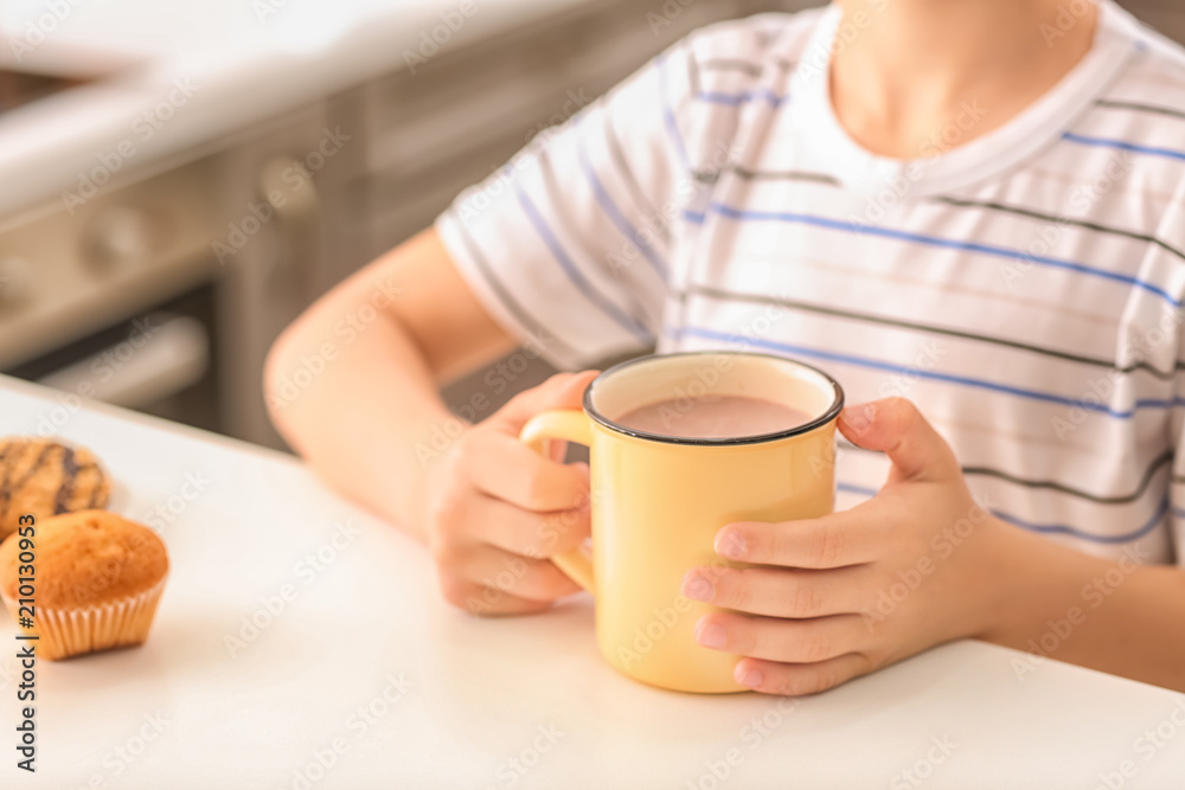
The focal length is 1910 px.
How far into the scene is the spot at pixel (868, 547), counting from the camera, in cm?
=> 59 centimeters
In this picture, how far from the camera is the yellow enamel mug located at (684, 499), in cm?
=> 56 centimeters
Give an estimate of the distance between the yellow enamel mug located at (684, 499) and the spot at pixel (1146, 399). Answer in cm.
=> 25 centimeters
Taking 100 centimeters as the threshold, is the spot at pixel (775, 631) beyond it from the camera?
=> No
